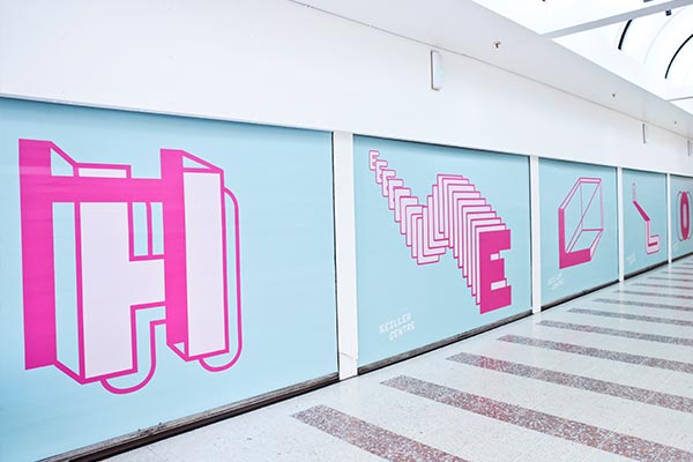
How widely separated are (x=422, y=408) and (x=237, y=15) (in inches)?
117

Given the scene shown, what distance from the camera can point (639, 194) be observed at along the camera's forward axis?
10047mm

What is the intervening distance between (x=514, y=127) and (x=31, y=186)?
524 centimetres

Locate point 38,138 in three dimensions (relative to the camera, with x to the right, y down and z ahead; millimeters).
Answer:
(-1645, -497, 2758)

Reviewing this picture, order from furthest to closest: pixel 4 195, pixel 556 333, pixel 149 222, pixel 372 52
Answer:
pixel 556 333, pixel 372 52, pixel 149 222, pixel 4 195

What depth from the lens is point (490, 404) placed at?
361cm

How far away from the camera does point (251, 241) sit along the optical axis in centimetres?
369

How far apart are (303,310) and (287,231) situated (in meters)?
0.63

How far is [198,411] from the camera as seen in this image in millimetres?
3387

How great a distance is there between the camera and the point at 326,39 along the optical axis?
13.3ft

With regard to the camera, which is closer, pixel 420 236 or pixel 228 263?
pixel 228 263

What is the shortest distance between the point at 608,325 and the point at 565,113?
317 centimetres

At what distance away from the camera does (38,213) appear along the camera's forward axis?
276 centimetres

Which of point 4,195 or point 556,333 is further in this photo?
point 556,333

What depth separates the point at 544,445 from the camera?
2953mm

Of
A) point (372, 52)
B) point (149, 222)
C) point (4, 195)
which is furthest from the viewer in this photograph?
point (372, 52)

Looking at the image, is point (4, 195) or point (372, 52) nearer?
point (4, 195)

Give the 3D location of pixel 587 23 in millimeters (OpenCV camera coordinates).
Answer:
(2233, -1922, 4785)

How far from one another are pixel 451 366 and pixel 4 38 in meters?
3.93

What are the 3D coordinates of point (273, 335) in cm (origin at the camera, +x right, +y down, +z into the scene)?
(-54, 77, 382)

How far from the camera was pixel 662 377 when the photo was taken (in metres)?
4.05

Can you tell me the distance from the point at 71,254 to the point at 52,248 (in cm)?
10

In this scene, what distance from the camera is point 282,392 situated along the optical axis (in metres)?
3.86
